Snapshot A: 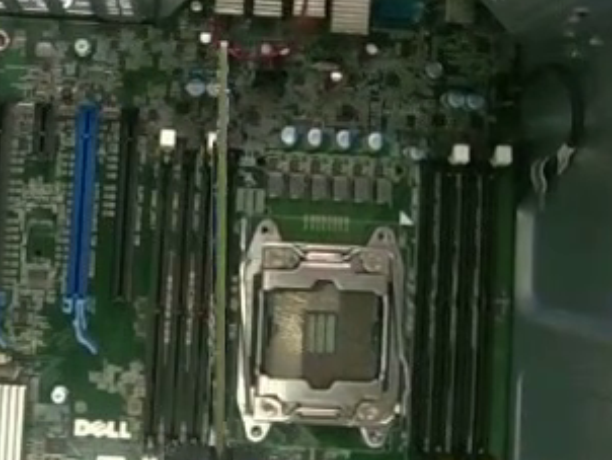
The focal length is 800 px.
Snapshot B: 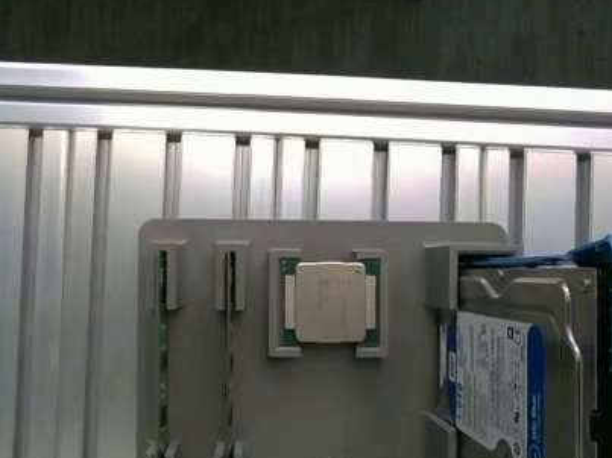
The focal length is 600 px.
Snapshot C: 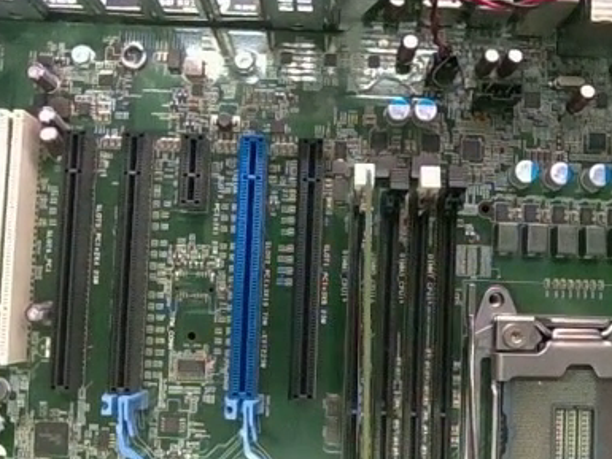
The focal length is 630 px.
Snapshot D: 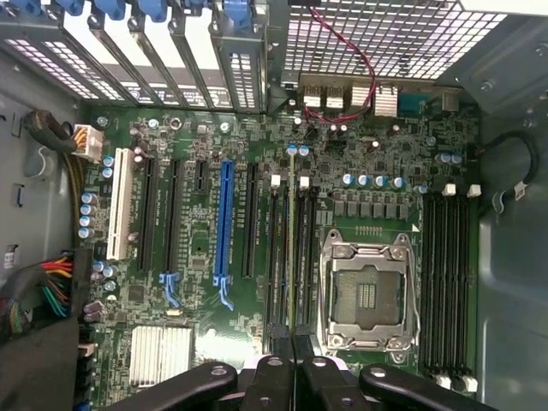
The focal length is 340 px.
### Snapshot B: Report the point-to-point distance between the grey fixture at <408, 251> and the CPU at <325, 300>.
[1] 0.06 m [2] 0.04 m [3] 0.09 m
[1] 0.06 m

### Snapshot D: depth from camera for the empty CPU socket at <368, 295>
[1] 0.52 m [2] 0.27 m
[2] 0.27 m

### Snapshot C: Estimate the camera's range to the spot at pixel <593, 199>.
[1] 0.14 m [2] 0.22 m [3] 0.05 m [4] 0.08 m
[2] 0.22 m

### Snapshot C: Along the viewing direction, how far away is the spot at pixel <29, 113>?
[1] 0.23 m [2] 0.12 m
[1] 0.23 m

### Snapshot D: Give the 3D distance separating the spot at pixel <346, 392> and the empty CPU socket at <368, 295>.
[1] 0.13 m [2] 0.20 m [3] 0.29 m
[2] 0.20 m

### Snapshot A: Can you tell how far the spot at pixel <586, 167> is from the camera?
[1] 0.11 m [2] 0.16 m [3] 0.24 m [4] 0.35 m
[4] 0.35 m

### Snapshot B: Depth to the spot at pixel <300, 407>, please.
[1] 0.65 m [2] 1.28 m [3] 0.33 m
[3] 0.33 m

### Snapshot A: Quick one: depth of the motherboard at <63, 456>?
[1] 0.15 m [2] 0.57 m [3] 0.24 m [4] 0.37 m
[4] 0.37 m

